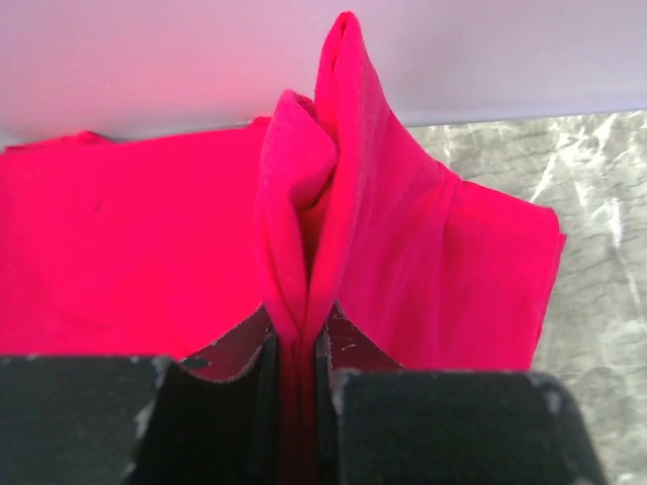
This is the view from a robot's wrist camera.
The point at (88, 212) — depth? around 29.3 cm
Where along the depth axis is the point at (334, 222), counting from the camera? around 10.4 cm
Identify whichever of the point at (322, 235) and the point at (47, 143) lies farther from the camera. the point at (47, 143)
